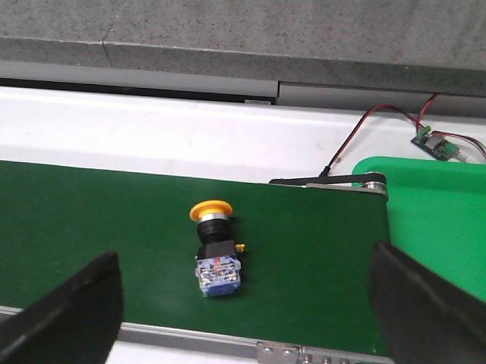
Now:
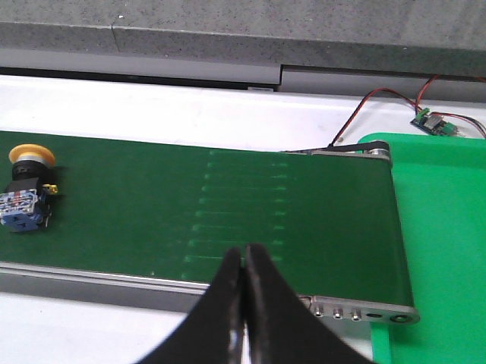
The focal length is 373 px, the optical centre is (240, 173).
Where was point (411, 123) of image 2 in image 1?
[411, 142]
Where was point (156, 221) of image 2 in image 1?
[146, 262]
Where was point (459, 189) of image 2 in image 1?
[457, 216]
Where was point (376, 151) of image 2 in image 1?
[372, 184]
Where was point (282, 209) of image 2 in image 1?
[274, 249]
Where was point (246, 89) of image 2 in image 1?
[243, 102]
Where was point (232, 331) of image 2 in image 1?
on the gripper
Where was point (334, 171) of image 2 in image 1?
[328, 206]
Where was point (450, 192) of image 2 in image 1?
[448, 220]
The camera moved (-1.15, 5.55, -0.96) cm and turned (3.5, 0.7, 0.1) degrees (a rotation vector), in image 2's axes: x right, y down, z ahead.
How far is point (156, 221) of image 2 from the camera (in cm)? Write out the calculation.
Match in image 1: (146, 262)
Lens distortion: small
Without the rotation = (146, 262) rotated by (-3.5, -0.7, -0.1) degrees = (140, 287)
Parallax in y = 287 − 221 = 66 px
Pixels from centre = 287 − 173 = 114 px
Depth = (focal length × move down − pixels from centre × move ahead) / parallax = (373 × 5.55 − 114 × (-0.96)) / 66 = (2070.15 − (-109.44)) / 66 = 2179.59 / 66 = 33.0 cm
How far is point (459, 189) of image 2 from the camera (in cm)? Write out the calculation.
Match in image 1: (457, 216)
Lens distortion: small
Without the rotation = (457, 216) rotated by (-3.5, -0.7, -0.1) degrees = (453, 239)
Parallax in y = 239 − 189 = 50 px
Pixels from centre = 239 − 173 = 66 px
Depth = (focal length × move down − pixels from centre × move ahead) / parallax = (373 × 5.55 − 66 × (-0.96)) / 50 = (2070.15 − (-63.36)) / 50 = 2133.51 / 50 = 42.7 cm
